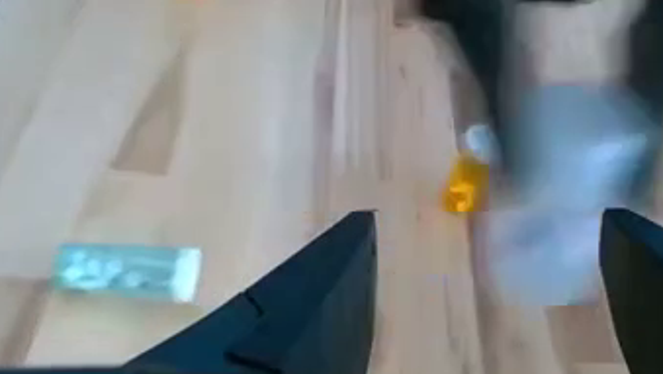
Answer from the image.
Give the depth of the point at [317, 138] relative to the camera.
420 millimetres
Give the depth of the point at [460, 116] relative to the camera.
452 millimetres
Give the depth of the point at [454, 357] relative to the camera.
343 millimetres
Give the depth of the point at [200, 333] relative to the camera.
69 millimetres
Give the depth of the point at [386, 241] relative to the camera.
380 millimetres
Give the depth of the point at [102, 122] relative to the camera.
402 millimetres
